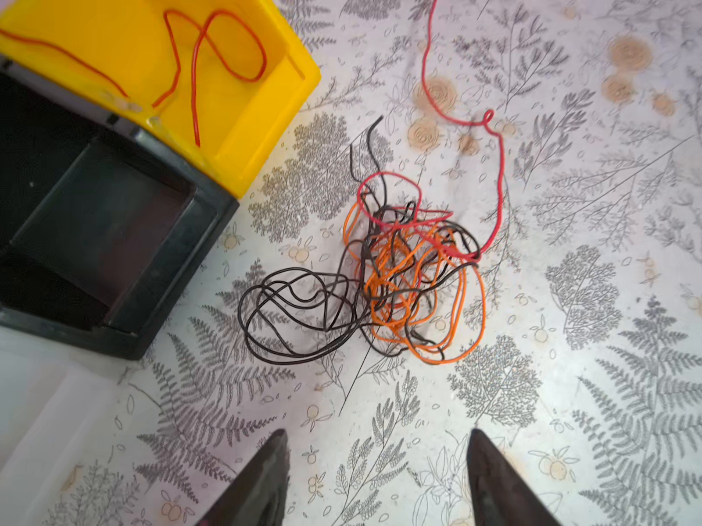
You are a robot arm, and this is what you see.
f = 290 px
The tool-frame vertical offset from the gripper line to the yellow bin seen at <115, 33> comes out to 14.7 cm up.
The approach-axis offset between the TCP and the yellow bin seen at <115, 33> is 24.5 cm.
Aligning the TCP with the yellow bin seen at <115, 33> requires a shift to the left.
